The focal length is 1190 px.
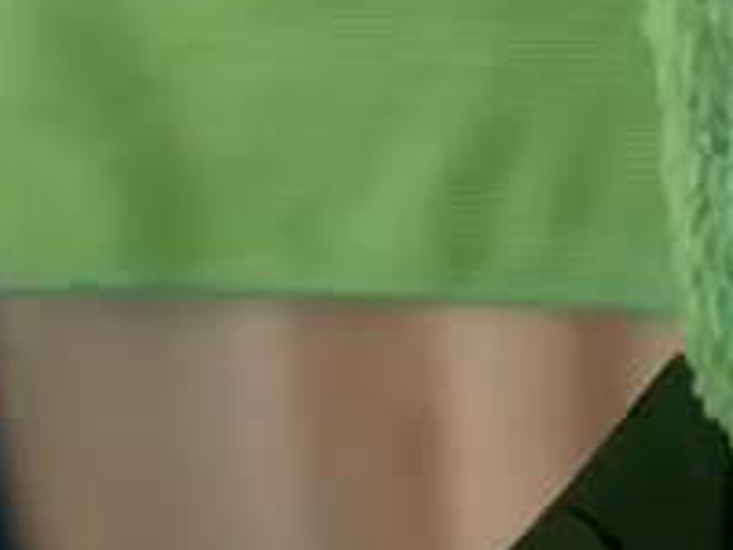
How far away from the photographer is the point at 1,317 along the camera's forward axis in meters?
0.329

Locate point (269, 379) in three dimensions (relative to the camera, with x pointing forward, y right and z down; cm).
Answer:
(29.4, -2.1, 2.4)

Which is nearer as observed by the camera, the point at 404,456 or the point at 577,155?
the point at 577,155

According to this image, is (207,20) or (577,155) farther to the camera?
(207,20)

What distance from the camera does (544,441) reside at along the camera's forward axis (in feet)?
0.860

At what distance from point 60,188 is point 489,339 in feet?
0.374

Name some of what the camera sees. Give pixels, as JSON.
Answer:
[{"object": "hem", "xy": [727, 89]}]

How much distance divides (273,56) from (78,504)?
5.07 inches

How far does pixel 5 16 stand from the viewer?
30.6 cm

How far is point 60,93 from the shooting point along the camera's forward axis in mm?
302

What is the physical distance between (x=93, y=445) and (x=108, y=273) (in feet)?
0.150

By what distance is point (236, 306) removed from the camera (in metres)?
0.296

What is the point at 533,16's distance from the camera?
243mm

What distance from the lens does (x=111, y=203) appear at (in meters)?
0.302

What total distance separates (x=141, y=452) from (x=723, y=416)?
9.63 inches

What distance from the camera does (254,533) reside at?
0.994 ft

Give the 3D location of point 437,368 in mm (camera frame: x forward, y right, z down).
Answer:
(272, 17, 21)
